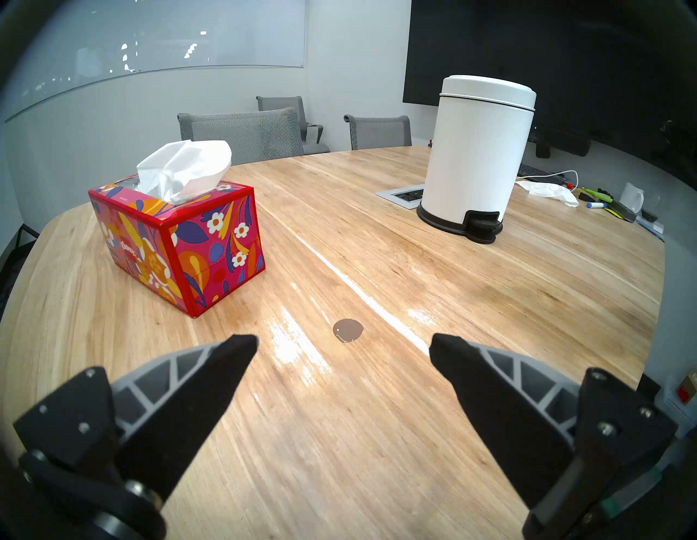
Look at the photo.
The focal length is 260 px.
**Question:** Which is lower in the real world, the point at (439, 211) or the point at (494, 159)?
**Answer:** the point at (439, 211)

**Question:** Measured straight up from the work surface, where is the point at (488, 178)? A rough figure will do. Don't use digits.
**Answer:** one hundred eleven millimetres

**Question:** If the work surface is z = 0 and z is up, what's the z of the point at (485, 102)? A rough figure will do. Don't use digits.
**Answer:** two hundred thirty millimetres

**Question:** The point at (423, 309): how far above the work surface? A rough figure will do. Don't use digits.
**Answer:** zero millimetres

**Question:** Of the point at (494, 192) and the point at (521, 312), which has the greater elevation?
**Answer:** the point at (494, 192)

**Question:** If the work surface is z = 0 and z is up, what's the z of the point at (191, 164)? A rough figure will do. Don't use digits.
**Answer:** one hundred forty-eight millimetres

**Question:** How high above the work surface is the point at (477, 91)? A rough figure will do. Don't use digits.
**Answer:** two hundred forty-four millimetres

